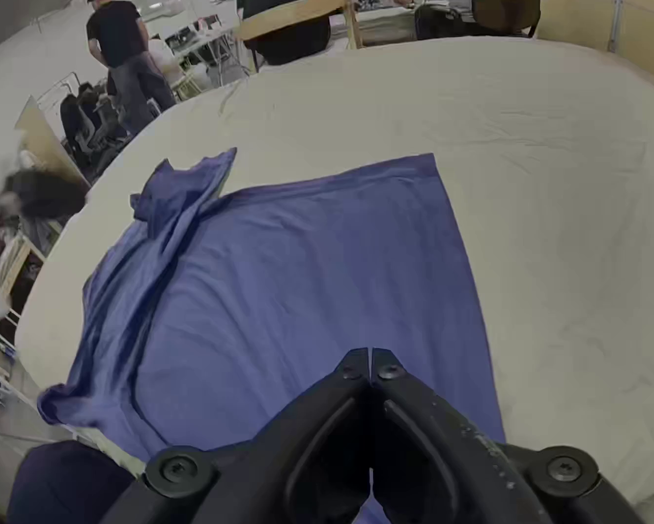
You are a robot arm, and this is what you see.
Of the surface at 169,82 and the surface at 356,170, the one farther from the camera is the surface at 169,82.
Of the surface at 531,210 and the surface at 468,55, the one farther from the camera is the surface at 468,55.
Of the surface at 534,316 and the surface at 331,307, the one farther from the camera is the surface at 331,307.
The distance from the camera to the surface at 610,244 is 17 cm.
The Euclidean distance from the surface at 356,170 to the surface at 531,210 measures 22 cm.
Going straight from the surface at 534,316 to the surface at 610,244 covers 13 cm.
